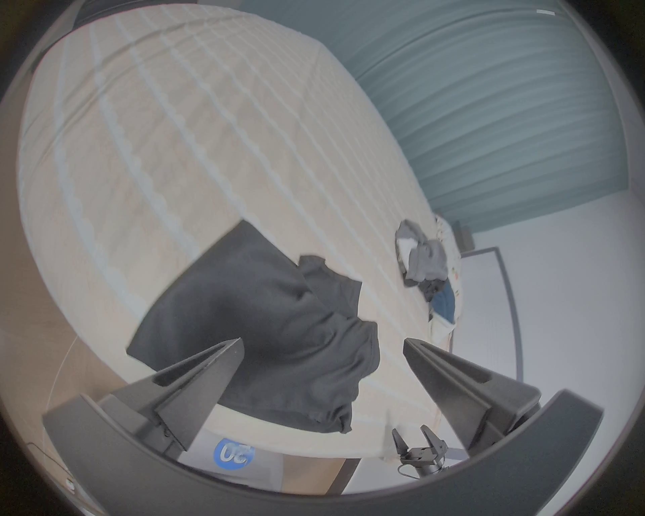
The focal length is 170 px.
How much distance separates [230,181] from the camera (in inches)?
7.65

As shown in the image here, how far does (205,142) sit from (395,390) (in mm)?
636

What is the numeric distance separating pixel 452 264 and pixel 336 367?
37.78 inches

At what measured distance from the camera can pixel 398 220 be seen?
56.5cm

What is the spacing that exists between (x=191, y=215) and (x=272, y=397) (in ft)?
0.730

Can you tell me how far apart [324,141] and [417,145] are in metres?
1.288

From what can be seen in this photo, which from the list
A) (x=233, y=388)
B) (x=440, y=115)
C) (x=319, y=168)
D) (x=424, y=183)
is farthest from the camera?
(x=424, y=183)

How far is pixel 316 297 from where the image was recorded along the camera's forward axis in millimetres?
230

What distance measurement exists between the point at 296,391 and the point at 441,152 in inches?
66.72

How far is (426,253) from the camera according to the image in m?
0.465

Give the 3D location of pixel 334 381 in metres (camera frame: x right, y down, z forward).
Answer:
(0.019, 0.184, 0.227)

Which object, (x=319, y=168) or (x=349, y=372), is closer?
(x=349, y=372)

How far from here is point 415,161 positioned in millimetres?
1249

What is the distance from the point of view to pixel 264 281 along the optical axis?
187 millimetres

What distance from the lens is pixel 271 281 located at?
0.193 meters

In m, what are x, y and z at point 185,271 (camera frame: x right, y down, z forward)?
(-0.131, 0.013, 0.142)

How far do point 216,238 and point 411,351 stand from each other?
200 mm

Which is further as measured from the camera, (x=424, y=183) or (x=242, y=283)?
(x=424, y=183)

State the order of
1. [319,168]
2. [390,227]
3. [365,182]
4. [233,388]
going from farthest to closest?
[390,227] > [365,182] > [319,168] > [233,388]

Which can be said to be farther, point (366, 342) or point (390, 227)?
point (390, 227)

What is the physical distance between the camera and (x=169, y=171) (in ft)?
0.466

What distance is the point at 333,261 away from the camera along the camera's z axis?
0.294 metres

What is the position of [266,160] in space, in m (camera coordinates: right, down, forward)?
(-0.083, -0.149, 0.237)
